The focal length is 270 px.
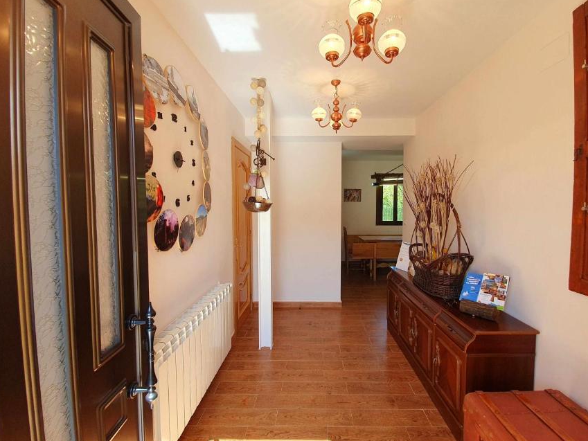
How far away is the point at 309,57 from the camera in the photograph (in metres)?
2.21

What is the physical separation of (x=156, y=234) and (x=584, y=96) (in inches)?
94.5

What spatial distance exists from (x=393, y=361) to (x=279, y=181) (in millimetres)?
2775

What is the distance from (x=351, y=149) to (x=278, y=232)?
6.45 ft

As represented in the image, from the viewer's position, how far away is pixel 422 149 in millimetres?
3382

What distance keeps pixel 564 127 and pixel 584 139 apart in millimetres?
198

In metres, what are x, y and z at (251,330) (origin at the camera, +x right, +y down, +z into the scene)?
(-0.51, 1.38, 3.44)

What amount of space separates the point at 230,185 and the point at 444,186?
2.26m

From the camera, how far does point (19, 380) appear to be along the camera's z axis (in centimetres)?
62

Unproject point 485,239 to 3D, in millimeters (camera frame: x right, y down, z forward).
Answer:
(1573, 153, 2118)

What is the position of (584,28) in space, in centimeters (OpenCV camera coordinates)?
(145, -95, 126)

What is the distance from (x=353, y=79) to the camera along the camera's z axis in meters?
2.56

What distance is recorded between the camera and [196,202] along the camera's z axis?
7.45 ft

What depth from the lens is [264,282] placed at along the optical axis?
116 inches

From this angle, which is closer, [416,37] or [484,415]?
[484,415]

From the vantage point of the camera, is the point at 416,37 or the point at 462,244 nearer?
the point at 416,37

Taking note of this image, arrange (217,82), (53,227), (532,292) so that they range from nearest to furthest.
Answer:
(53,227), (532,292), (217,82)

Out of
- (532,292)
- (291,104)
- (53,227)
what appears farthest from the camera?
(291,104)

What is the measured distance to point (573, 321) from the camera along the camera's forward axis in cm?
135

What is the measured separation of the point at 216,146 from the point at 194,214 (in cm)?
86

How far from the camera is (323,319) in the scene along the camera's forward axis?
3.73 m

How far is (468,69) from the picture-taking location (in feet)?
7.52

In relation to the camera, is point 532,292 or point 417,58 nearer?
point 532,292
